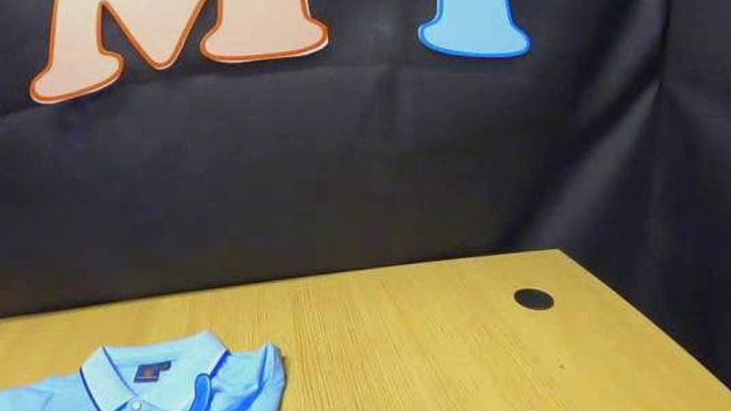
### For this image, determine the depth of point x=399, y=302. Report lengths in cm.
52.6 centimeters, roughly.

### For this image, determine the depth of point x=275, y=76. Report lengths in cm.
50.3 centimeters, roughly.

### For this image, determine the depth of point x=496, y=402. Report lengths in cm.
34.8 centimeters, roughly.

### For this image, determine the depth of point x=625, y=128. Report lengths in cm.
68.4 centimeters, roughly.

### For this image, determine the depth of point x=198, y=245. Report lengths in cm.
54.4 centimeters, roughly.

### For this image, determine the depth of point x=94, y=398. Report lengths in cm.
34.2 centimeters, roughly.

